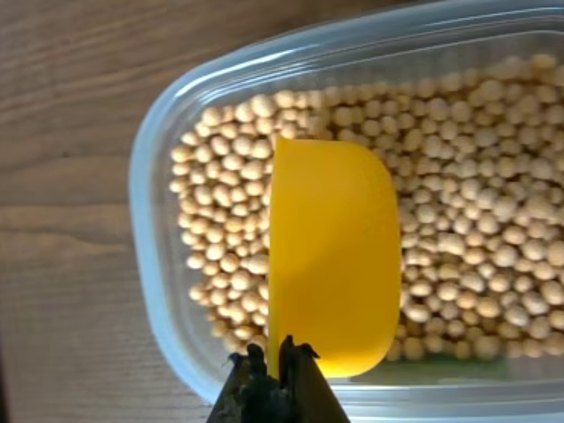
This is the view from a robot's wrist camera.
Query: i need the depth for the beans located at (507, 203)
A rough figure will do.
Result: 16 cm.
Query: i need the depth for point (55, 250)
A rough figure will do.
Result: 26 cm.
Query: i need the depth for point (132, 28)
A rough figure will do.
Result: 24 cm.
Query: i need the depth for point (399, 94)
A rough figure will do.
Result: 16 cm.
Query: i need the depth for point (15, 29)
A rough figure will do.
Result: 25 cm.
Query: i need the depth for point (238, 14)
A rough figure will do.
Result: 22 cm.
